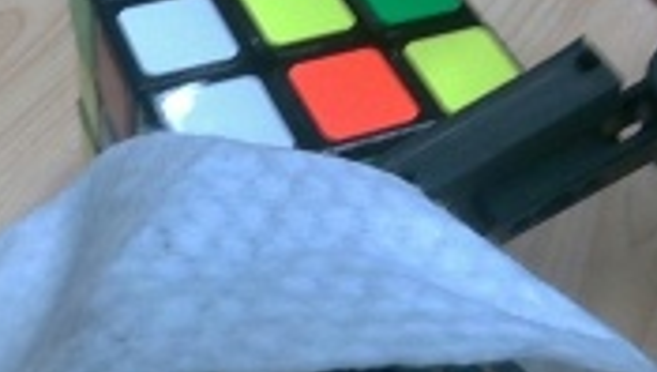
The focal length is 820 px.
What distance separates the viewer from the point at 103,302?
0.075m

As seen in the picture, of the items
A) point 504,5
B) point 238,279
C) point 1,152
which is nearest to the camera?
point 238,279

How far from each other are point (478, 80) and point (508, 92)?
1.3 cm

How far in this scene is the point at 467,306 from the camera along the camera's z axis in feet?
0.255

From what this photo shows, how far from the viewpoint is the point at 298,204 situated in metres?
0.085

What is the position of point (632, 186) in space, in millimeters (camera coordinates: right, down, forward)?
(99, 0, 293)

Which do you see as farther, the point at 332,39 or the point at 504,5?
the point at 504,5

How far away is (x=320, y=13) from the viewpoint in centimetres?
12.4

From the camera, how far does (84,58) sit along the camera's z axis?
0.133 m

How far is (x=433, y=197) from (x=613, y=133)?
0.027 meters

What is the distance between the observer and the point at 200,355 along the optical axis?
7.1 cm

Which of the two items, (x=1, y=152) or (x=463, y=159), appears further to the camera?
(x=1, y=152)

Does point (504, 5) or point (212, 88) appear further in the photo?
point (504, 5)

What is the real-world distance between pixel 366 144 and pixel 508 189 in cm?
2.0

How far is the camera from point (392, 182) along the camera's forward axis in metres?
0.100

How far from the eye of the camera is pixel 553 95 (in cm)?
10.8

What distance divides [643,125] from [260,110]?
5.0 cm

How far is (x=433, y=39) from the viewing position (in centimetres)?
12.5

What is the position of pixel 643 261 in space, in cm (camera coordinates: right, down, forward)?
(9.5, 2.4, 27.0)

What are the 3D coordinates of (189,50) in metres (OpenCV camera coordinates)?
(-0.020, -0.019, 0.115)

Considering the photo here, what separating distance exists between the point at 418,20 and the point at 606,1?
10.70 inches

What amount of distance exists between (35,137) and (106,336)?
0.193 m

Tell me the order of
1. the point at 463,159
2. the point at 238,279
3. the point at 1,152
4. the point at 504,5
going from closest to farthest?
the point at 238,279 → the point at 463,159 → the point at 1,152 → the point at 504,5
